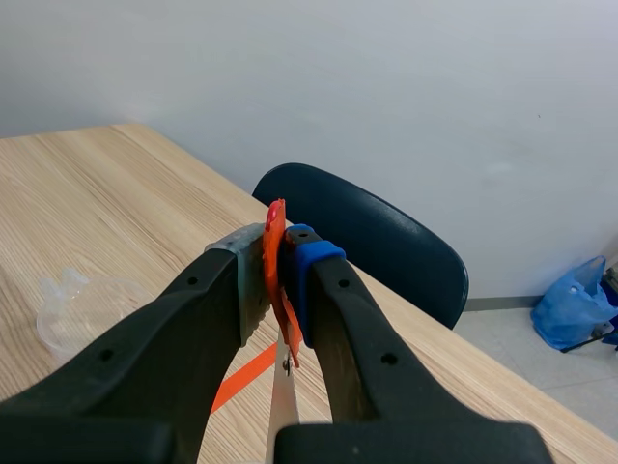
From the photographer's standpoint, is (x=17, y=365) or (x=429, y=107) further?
(x=429, y=107)

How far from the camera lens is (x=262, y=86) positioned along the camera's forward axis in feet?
2.928

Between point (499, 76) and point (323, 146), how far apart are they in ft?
1.696

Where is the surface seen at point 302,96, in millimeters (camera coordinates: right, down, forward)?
(-30, -330, 931)

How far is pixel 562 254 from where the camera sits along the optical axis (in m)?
1.613

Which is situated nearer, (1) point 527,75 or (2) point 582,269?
(1) point 527,75

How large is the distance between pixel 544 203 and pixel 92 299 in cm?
148.2

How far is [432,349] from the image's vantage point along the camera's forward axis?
524mm

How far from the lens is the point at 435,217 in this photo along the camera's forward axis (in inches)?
51.36

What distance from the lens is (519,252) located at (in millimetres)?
1544

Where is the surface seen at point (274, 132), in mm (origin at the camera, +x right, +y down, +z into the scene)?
(-103, -250, 974)

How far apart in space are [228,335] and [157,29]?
0.859 meters

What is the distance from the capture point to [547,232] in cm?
150.2

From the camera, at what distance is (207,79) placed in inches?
33.66

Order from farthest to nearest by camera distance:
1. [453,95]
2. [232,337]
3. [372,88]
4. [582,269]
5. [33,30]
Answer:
[582,269], [453,95], [372,88], [33,30], [232,337]

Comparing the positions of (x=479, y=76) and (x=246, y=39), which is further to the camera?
(x=479, y=76)

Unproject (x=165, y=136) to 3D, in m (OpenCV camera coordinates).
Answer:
(-0.361, -0.225, 0.910)

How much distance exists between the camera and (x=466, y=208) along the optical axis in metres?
1.313

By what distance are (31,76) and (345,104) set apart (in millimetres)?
691

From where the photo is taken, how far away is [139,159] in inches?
29.37

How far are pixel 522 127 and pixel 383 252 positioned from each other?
800 mm

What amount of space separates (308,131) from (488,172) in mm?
636

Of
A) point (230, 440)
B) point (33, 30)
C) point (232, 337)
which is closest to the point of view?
point (232, 337)
